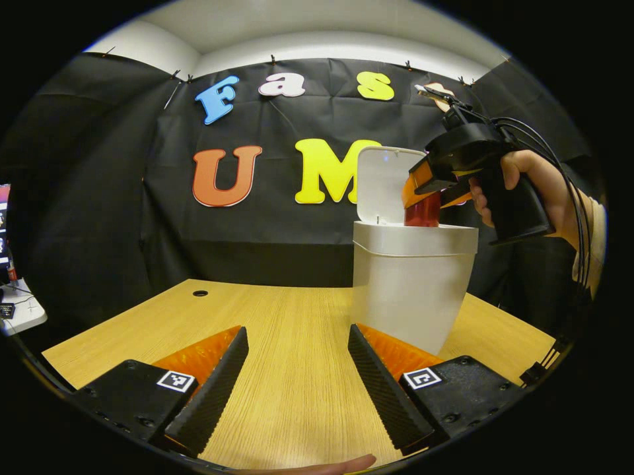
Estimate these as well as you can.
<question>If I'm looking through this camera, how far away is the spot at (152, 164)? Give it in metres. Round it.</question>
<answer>The camera is 0.61m from the spot at (152, 164).</answer>
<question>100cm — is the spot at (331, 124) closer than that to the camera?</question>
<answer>yes</answer>
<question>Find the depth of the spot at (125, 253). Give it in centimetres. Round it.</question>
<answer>Maybe 54cm.</answer>
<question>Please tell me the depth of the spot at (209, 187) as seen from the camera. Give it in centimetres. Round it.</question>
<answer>68cm from the camera.</answer>
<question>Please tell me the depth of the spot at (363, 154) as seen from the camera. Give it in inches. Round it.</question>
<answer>It's 15in away.</answer>
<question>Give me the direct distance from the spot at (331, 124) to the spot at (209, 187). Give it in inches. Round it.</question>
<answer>About 21in.</answer>
